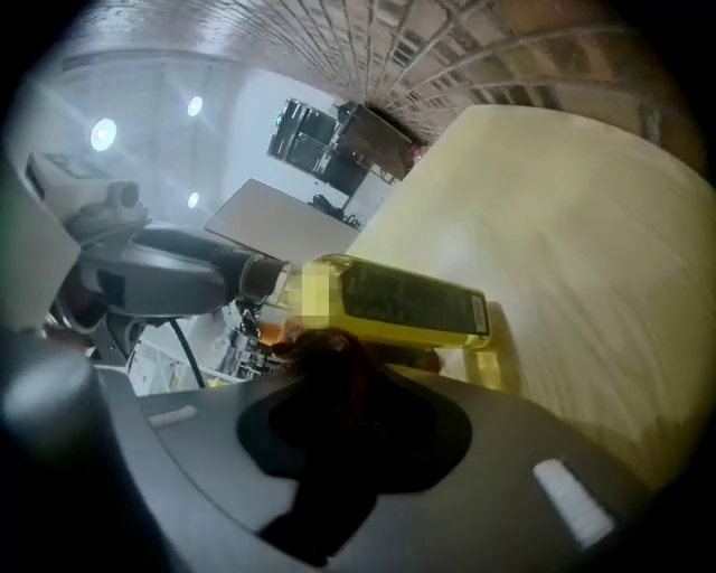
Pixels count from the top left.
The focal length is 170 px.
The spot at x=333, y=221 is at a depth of 2.06 m.
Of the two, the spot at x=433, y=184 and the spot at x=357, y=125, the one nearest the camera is the spot at x=433, y=184.
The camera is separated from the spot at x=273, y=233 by 1.57 m.
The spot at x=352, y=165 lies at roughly 4.28 m from the camera.
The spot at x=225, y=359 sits 3.39 m from the camera.
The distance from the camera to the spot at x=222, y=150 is 3.47 m.
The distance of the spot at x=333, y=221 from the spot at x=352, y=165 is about 3.36 m.
